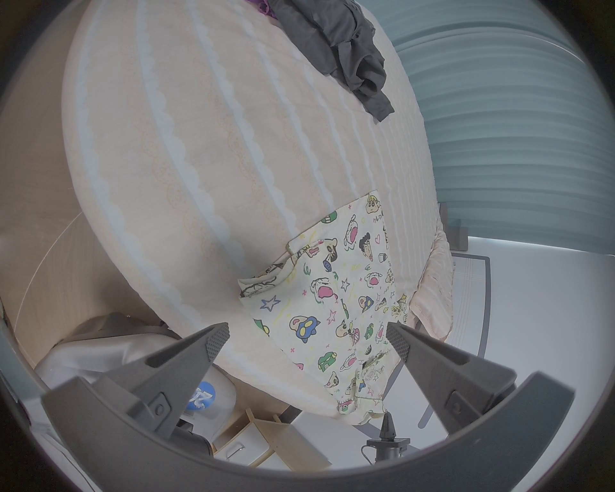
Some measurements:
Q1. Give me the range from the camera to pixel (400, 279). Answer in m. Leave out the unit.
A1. 0.500

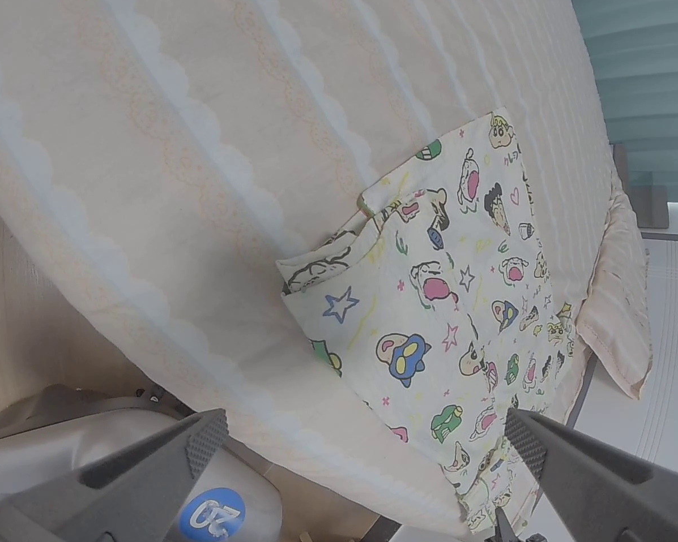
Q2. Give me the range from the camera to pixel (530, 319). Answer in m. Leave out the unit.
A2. 0.371

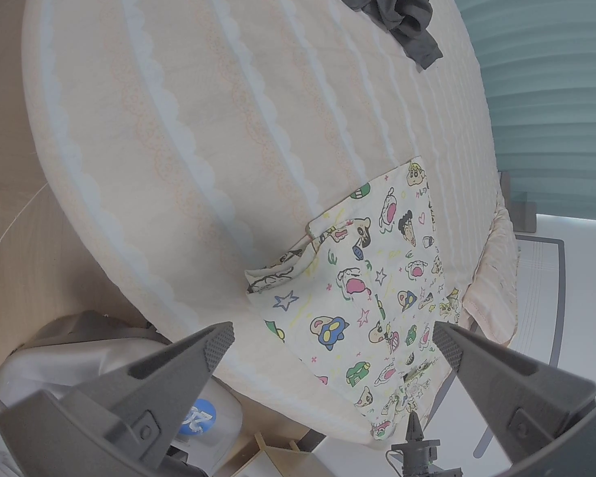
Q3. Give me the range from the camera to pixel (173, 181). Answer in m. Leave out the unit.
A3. 0.140

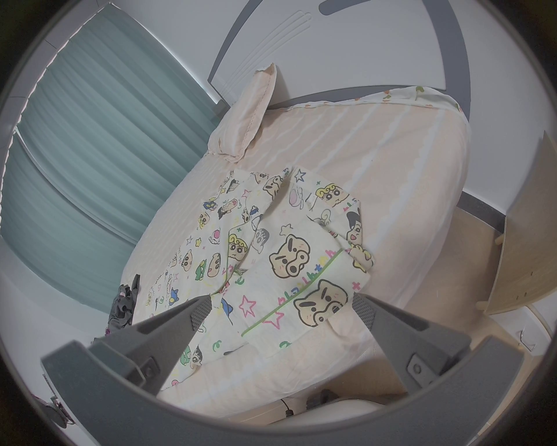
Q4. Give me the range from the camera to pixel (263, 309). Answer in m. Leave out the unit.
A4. 0.154

